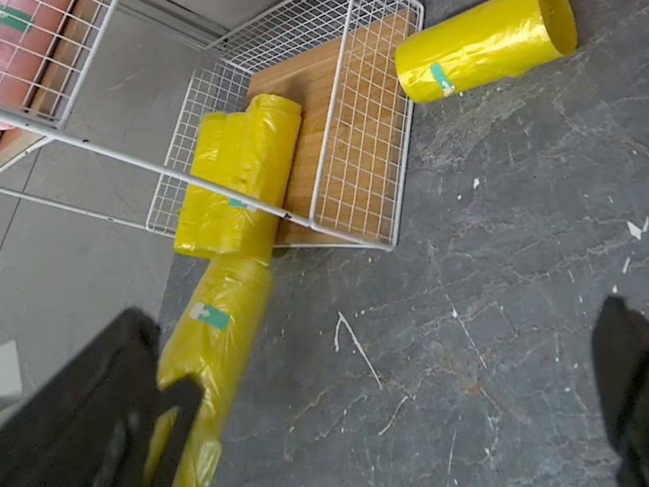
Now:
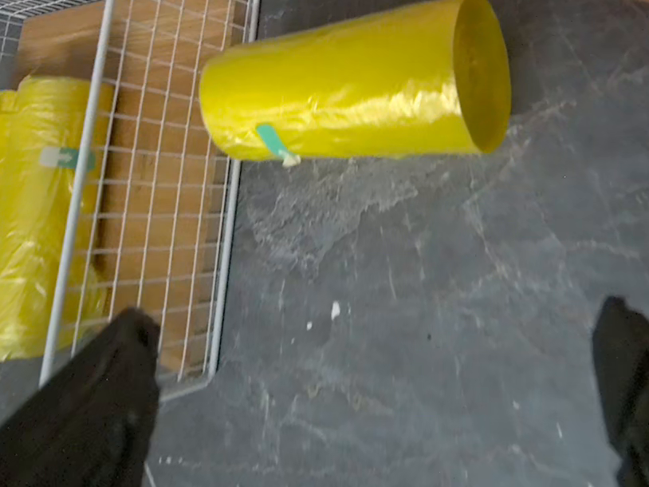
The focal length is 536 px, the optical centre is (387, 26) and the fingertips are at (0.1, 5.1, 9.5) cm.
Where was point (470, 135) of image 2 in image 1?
[556, 49]
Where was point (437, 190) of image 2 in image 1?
[537, 98]
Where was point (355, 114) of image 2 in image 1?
[490, 44]
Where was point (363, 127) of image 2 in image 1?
[495, 51]
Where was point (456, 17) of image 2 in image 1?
out of view
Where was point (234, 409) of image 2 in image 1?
[409, 263]
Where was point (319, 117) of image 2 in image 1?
[469, 52]
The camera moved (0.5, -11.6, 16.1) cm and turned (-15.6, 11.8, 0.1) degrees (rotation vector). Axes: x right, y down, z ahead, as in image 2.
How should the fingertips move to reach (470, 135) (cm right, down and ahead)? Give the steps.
In image 1: (556, 49)
Lens distortion: small
With the camera's turn undone = (556, 49) rotated by (15.6, -11.8, -0.1) degrees = (443, -98)
Disparity in y = -98 - 135 = -233 px
Pixels from centre = -98 - 26 = -124 px
Depth = (focal length * move down - pixels from centre * move ahead) / disparity = (536 * (-11.6) - (-124) * 16.1) / (-233) = (-6217.6 - (-1996.4)) / (-233) = -4221.2 / (-233) = 18.1 cm
Right of the camera: about 2.8 cm
Down from the camera: about 3.4 cm
Offset = (right, down, depth) - fingertips = (2.8, 3.4, 18.1) - (0.1, 5.1, 9.5) = (2.7, -1.7, 8.6) cm
Between the fingers? no
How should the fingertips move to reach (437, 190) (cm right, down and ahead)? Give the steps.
In image 1: (537, 98)
Lens distortion: small
With the camera's turn undone = (537, 98) rotated by (15.6, -11.8, -0.1) degrees = (422, -49)
Disparity in y = -49 - 190 = -239 px
Pixels from centre = -49 - 26 = -75 px
Depth = (focal length * move down - pixels from centre * move ahead) / disparity = (536 * (-11.6) - (-75) * 16.1) / (-239) = (-6217.6 - (-1207.5)) / (-239) = -5010.1 / (-239) = 21.0 cm
Right of the camera: about 2.0 cm
Down from the camera: about 6.0 cm
Offset = (right, down, depth) - fingertips = (2.0, 6.0, 21.0) - (0.1, 5.1, 9.5) = (1.9, 0.9, 11.5) cm
Between the fingers? no
